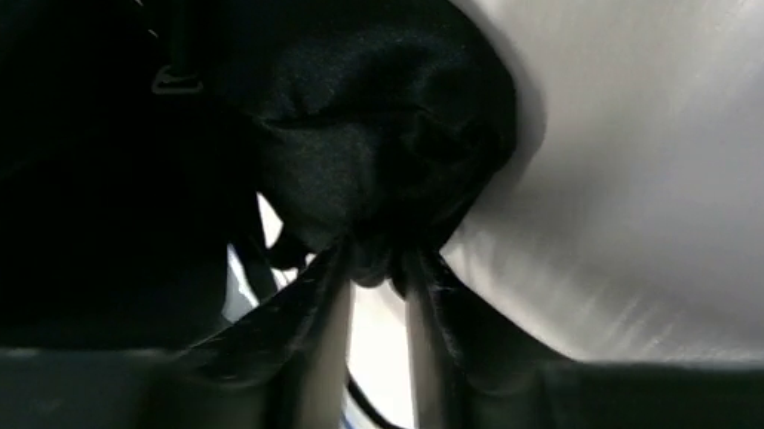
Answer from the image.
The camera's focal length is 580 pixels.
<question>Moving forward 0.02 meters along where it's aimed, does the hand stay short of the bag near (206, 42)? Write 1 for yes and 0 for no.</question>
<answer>1</answer>
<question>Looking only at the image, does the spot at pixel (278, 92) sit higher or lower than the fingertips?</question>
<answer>higher</answer>
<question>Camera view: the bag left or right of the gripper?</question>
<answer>left</answer>
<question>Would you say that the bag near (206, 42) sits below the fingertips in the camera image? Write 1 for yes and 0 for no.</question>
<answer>0</answer>
